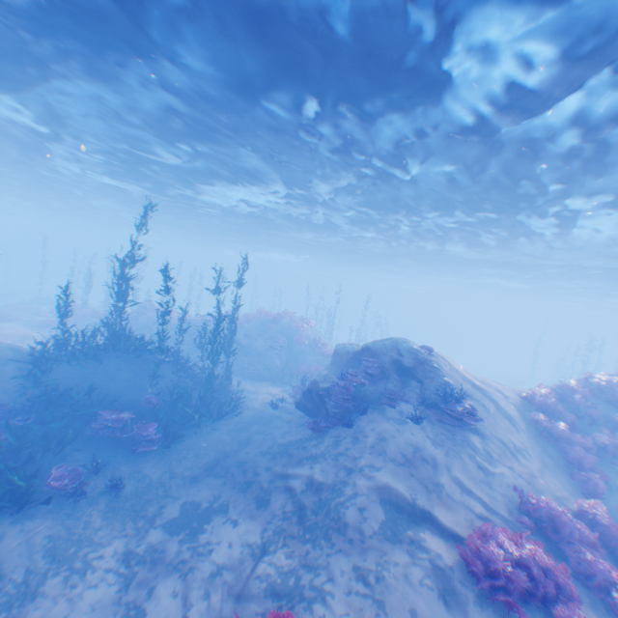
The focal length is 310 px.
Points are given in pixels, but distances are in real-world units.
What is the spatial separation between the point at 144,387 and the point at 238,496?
21.3 feet

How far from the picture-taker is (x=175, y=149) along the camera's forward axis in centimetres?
1692

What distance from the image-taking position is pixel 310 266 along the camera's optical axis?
59.8 metres

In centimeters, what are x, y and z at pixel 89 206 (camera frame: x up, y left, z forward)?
(1233, 2635, 3706)

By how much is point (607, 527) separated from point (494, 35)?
13.1 meters

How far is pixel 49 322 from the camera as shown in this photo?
25109 mm

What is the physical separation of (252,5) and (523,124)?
9.10 metres

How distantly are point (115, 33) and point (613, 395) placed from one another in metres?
23.3

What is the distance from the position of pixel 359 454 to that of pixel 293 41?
39.4 feet

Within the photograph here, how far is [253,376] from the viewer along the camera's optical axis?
2078 centimetres

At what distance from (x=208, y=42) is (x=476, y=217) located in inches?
681

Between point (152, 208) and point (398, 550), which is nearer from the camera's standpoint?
point (398, 550)

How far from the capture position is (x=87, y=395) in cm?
1160

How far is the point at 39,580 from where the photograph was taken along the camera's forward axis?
6785 mm

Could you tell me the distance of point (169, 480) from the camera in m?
9.63

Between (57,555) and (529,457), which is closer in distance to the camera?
(57,555)

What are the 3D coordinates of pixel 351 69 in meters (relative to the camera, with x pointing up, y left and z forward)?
(7.16, -1.28, 9.22)

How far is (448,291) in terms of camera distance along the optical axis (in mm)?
63062

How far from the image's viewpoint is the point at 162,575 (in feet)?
22.8

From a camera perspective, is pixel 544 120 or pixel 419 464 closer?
pixel 419 464

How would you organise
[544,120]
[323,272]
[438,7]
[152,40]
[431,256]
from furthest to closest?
[323,272] → [431,256] → [544,120] → [152,40] → [438,7]

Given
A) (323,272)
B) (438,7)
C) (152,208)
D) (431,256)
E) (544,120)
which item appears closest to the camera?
(438,7)

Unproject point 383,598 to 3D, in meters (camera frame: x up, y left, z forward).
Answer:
(-5.62, -1.46, 6.01)
